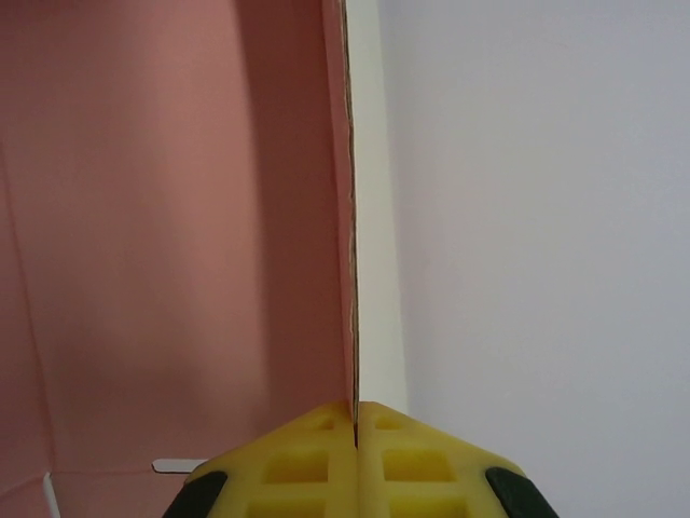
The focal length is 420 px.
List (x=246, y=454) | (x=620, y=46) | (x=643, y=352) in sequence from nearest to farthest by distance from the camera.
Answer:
(x=246, y=454)
(x=620, y=46)
(x=643, y=352)

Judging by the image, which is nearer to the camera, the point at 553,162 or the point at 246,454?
the point at 246,454

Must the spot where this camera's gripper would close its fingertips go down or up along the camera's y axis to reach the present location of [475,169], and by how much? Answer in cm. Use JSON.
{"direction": "up", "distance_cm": 13.6}

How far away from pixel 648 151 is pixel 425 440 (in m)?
0.46

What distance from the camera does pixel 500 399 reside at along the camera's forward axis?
52.4 centimetres

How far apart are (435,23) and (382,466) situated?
1.615ft

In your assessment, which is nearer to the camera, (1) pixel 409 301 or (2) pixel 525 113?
(2) pixel 525 113

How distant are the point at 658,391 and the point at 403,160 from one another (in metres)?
0.38

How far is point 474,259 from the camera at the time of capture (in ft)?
1.63

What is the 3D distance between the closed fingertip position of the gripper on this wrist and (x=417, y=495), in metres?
0.04

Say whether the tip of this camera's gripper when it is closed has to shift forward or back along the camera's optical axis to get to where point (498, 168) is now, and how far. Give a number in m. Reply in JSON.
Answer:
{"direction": "forward", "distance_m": 0.371}

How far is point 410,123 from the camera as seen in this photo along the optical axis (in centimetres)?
48.9

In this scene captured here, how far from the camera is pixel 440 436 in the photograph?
74mm

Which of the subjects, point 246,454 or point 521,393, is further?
point 521,393

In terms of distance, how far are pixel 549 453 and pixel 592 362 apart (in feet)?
0.44

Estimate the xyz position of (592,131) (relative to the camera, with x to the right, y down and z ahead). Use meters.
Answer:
(0.249, -0.130, 0.423)

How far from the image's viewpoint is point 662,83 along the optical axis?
1.297 ft

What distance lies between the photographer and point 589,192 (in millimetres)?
436

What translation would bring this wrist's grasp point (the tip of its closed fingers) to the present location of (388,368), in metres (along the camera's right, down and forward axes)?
(0.048, 0.095, 0.409)

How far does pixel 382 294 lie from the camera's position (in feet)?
1.56

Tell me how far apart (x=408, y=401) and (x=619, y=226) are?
335 millimetres

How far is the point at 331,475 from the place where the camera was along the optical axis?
0.06 meters

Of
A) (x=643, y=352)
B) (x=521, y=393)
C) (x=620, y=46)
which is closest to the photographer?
(x=620, y=46)

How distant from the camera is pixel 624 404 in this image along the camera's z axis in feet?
1.54

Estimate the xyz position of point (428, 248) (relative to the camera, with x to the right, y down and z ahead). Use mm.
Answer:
(99, -12, 516)

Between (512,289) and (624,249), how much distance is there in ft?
0.39

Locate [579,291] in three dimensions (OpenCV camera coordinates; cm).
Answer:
(25.6, 3.6, 46.2)
